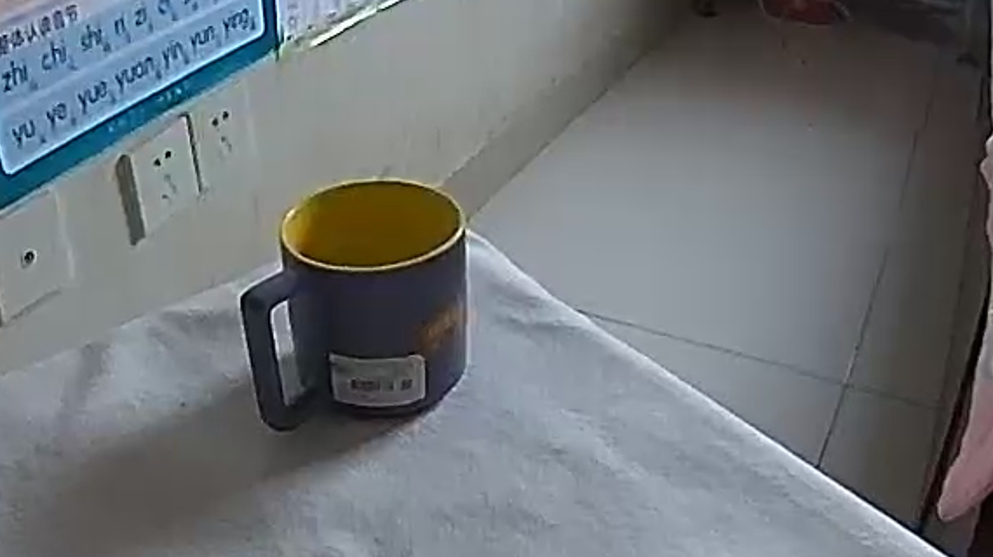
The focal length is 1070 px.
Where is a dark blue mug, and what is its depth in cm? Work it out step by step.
Location: (375, 331)
Opposite edges: (344, 185), (370, 415)
Apparent span = √((370 - 344)² + (415 - 185)²) = 231 px
True span ≈ 11.0 cm
Depth = focal length × true span / apparent span = 1070 × 11.0 / 231 = 51.0 cm
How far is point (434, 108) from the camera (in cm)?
141.9
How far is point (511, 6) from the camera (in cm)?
154.8
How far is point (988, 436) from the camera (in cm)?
52.0
